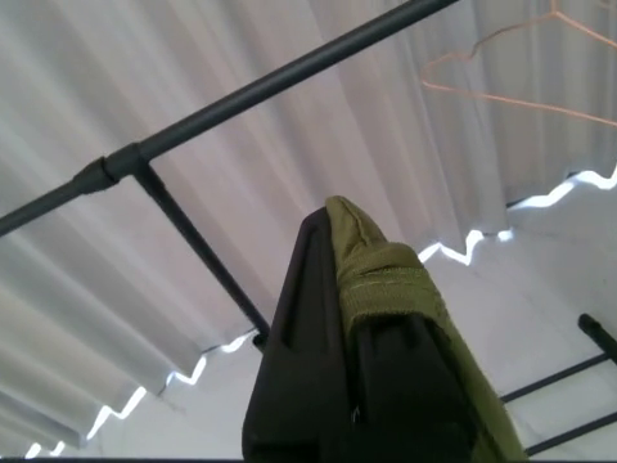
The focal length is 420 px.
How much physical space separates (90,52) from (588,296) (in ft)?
5.08

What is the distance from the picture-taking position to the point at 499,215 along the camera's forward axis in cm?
152.1

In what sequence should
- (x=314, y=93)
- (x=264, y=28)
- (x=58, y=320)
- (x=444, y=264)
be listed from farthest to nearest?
1. (x=444, y=264)
2. (x=58, y=320)
3. (x=314, y=93)
4. (x=264, y=28)

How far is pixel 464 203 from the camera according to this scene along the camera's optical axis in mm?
1497

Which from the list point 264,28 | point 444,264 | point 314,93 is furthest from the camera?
point 444,264

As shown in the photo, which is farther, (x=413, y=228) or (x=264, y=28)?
(x=413, y=228)

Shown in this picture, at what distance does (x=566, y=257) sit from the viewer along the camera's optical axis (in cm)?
140.4

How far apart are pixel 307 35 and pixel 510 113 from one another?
72.2 cm

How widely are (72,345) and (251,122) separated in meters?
1.04

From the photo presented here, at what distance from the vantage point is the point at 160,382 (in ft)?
5.56

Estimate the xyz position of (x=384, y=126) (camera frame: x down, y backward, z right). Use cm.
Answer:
(-32.6, -129.3, 23.9)

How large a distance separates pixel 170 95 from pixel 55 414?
1.36m

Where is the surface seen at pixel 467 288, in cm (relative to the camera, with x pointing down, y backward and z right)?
(20.2, -147.4, 56.2)

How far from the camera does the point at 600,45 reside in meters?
1.24

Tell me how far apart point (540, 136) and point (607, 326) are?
64.0 cm

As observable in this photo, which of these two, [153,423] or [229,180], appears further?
[153,423]

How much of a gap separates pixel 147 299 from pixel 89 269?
0.23 meters

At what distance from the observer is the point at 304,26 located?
105.3cm

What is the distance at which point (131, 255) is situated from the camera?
1346mm

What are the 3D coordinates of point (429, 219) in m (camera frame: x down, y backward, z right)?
(-0.046, -1.553, 0.453)

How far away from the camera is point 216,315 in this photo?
161.2cm

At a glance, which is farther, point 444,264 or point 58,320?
point 444,264

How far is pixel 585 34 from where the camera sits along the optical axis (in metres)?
1.23
